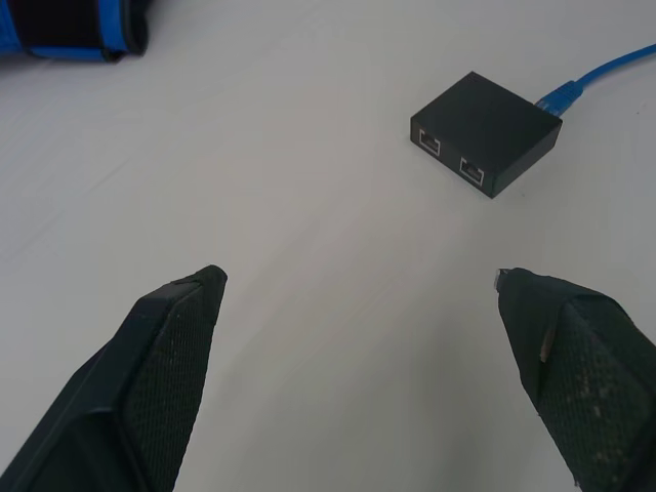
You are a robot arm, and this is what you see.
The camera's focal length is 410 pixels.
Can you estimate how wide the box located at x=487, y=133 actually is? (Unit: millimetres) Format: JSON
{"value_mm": 59}

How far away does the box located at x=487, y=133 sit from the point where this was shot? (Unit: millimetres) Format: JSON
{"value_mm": 194}

